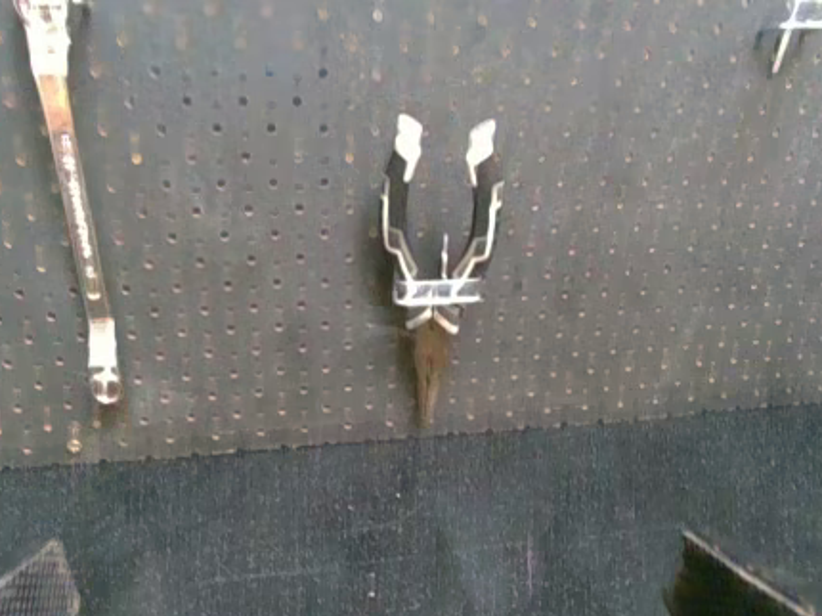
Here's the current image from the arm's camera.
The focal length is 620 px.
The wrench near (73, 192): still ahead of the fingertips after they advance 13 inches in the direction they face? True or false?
false
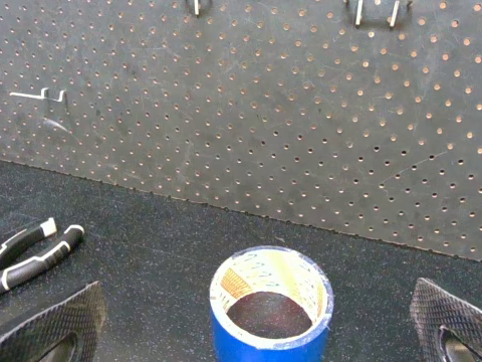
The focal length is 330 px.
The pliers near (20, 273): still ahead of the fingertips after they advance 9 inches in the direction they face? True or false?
false
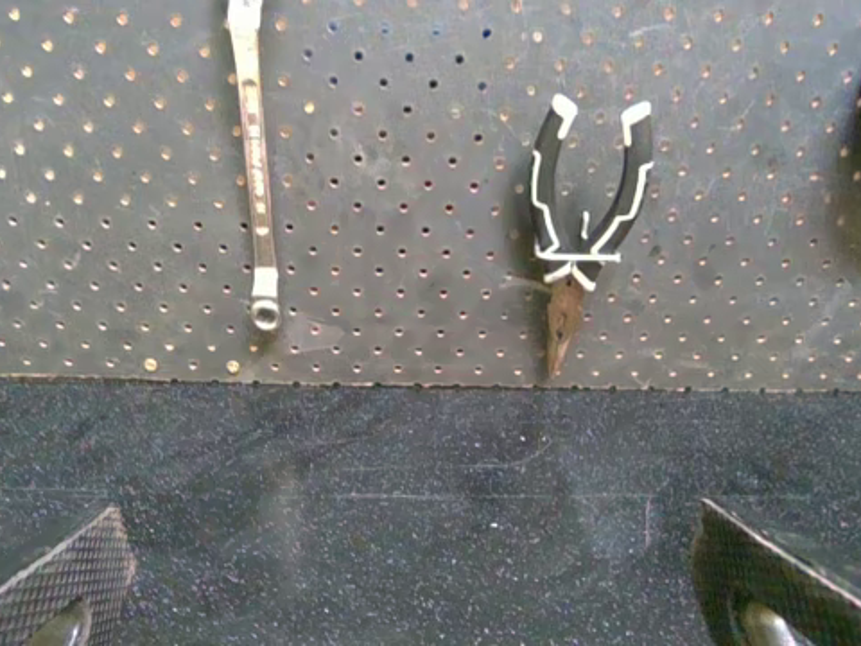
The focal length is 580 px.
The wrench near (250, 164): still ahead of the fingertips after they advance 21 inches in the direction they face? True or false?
false
